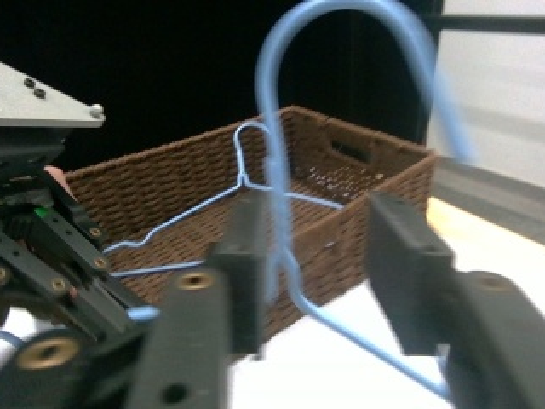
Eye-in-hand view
From the camera, how far is the brown wicker basket seen at (x=349, y=183)?
Options: 1.0 feet | 1.7 feet
1.7 feet
If you measured straight from the spot at (x=476, y=21) to the brown wicker basket seen at (x=349, y=183) with a ruler, what would you get?
Options: 0.7 feet | 2.6 feet | 1.3 feet | 0.4 feet
2.6 feet
Judging from the image, how far is the spot at (x=293, y=67) from the spot at (x=326, y=29)?
Options: 0.4 feet | 0.6 feet
0.6 feet
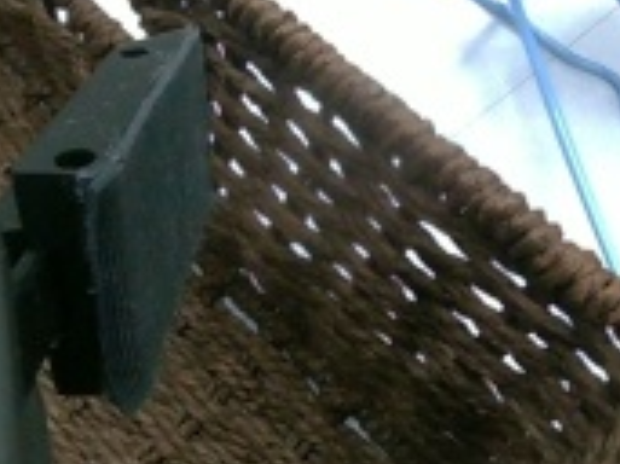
From the camera, how far is the brown wicker basket seen at (x=382, y=193)?
Options: 0.3 feet | 0.5 feet | 1.0 feet | 0.2 feet
0.5 feet
If you measured straight from the spot at (x=248, y=128) to the spot at (x=9, y=114) with a ruler, what would you get?
Options: 0.7 feet | 0.4 feet | 0.2 feet
0.4 feet
Judging from the image, how far is the spot at (x=542, y=277) from the spot at (x=310, y=436)?
Options: 0.4 feet | 0.6 feet | 1.1 feet | 0.2 feet
0.4 feet
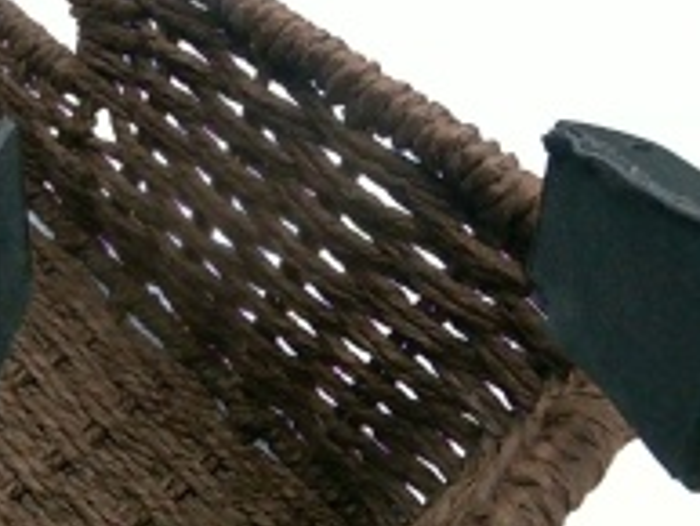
From the camera, how far is the spot at (x=255, y=208)?
Options: 0.4 feet | 0.6 feet
0.6 feet
If you measured straight from the spot at (x=683, y=67) to the spot at (x=150, y=448) with a ruler, what would you get?
Options: 1.7 feet | 1.1 feet
1.1 feet
Judging from the image, how far is the spot at (x=549, y=418) from the spot at (x=255, y=208)?
Options: 0.1 feet | 0.2 feet | 0.3 feet
0.3 feet
